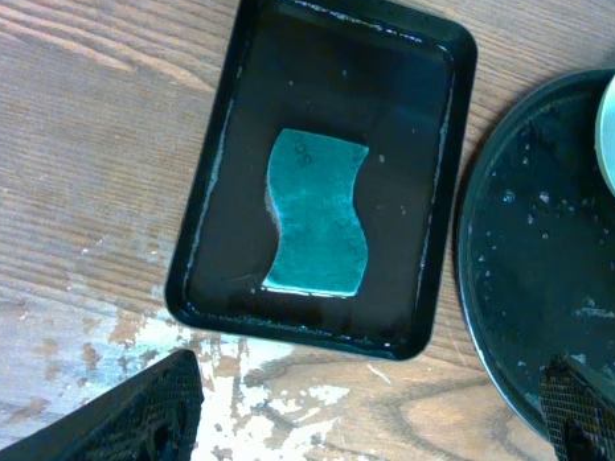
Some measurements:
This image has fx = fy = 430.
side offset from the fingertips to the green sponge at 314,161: Left 0.043 metres
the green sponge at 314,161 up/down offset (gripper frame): Down 0.025 metres
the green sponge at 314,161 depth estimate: 0.315 metres
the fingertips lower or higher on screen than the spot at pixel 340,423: Higher
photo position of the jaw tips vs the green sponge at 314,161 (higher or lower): Lower
